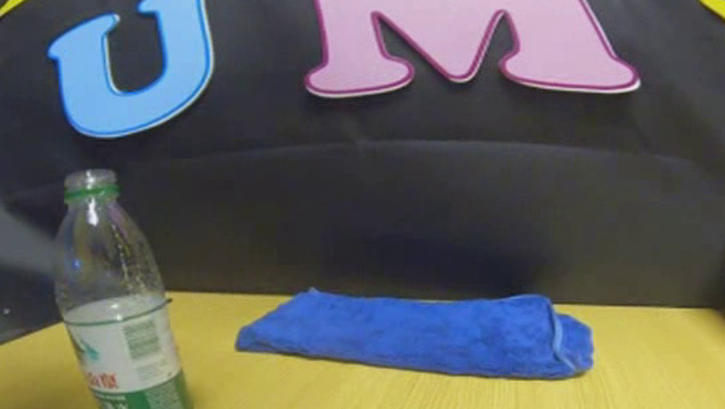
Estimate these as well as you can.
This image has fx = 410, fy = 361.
The point at (527,131) and the point at (47,260): distance, in centimetres? Leave out the unit. Answer: 77.0
I want to know how far the point at (359,407) is from the camera. (in centimetres) Leave out the unit. Answer: 24.2
camera to the point at (210,204) distance pls
(in centimetres) Leave out the unit. Answer: 54.1
